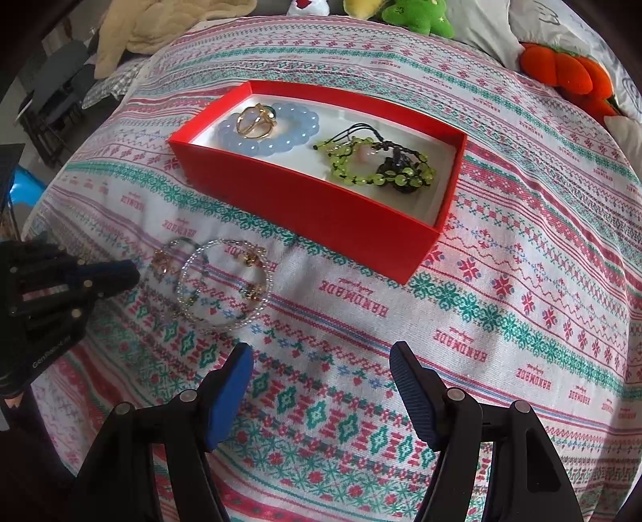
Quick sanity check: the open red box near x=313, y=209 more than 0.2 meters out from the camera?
no
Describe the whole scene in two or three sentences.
A box holding bracelets and hair ties sits on a surface covered with a festive patterned cloth, with clear beaded bracelets lying in front of it. Black gripper jaws reach in from the bottom edge, and another black gripper is visible on the left. Soft toys and pillows are in the background.
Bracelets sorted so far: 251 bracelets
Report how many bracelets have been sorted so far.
So far, 251 bracelets have been sorted.
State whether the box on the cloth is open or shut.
The box is open, with its contents visible.
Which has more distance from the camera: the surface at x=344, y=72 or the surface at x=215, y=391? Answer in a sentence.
The surface at x=344, y=72 is farther.
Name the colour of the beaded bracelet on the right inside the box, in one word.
Green
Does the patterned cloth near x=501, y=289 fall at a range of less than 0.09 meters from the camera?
no
